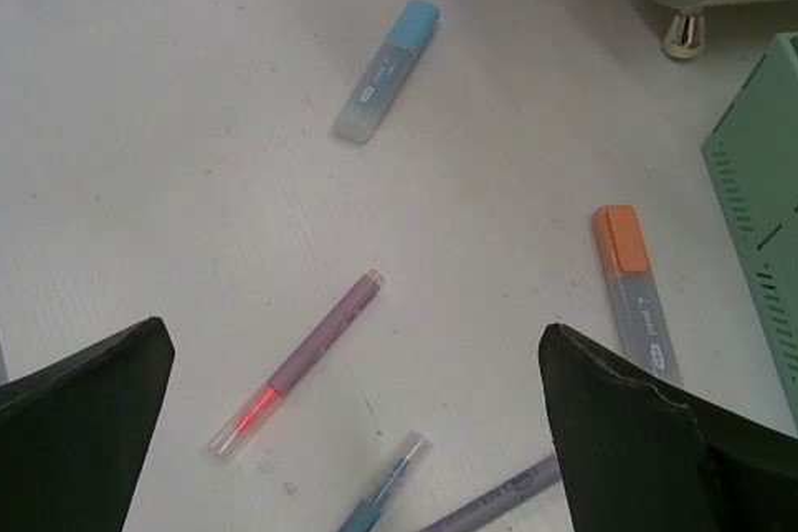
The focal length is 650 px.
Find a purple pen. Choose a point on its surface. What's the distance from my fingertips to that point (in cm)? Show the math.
Where the fingertips would meet: at (352, 339), depth ≈ 14.9 cm
Purple pen: at (301, 361), depth ≈ 31.9 cm
Forward = object depth - fingertip depth = 31.9 - 14.9 = 17.0 cm
Right of the fingertips ≈ -3.2 cm
Down from the fingertips ≈ 2.9 cm
Distance = sqrt(forward^2 + right^2 + down^2) = sqrt(17.0^2 + (-3.2)^2 + 2.9^2) = 17.5 cm
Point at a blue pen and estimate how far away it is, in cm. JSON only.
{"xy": [407, 38], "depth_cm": 41.3}
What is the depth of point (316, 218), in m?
0.367
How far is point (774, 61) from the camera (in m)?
0.318
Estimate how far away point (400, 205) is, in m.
0.371
